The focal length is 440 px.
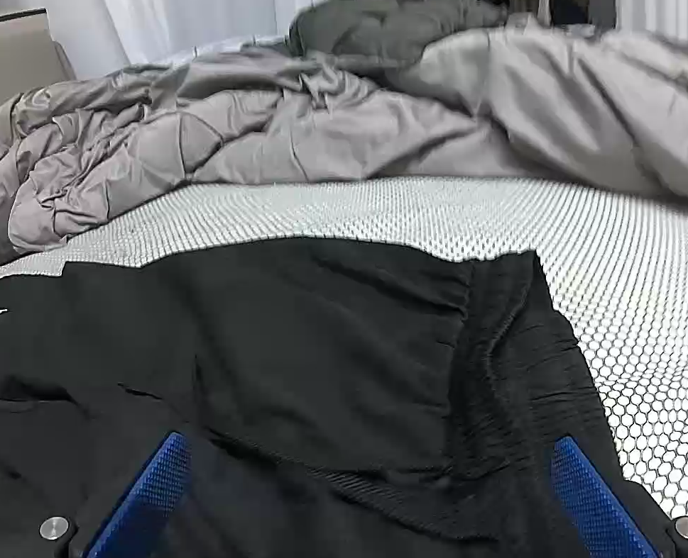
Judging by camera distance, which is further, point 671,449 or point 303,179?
point 303,179

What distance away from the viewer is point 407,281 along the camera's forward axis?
0.326 metres

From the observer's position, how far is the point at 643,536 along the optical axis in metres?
0.056

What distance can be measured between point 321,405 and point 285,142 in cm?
53.7

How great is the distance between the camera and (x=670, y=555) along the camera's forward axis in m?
0.049

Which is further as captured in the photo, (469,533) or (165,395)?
(165,395)

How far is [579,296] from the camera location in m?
0.335

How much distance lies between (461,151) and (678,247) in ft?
1.047

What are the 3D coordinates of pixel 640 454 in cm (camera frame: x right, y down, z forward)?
(18.1, 10.6, 20.5)

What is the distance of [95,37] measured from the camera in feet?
5.455

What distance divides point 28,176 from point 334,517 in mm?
982

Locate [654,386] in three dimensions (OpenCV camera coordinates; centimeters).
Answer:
(21.8, 7.3, 24.2)

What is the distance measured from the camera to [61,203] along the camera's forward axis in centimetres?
70.0

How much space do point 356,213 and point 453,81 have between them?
0.258 meters

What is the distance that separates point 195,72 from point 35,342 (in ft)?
2.048

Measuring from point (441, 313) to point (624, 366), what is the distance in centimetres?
14.4

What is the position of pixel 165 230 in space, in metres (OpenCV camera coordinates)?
(-0.267, -0.075, 0.611)

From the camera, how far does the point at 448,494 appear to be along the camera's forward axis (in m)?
0.177

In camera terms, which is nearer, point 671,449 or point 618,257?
point 671,449

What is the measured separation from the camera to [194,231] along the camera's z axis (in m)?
0.570

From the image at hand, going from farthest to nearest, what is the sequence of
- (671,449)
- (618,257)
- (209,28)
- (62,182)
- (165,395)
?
1. (209,28)
2. (62,182)
3. (618,257)
4. (165,395)
5. (671,449)

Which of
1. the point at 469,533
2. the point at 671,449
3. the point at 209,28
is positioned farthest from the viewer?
the point at 209,28

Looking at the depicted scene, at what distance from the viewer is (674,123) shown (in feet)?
1.206
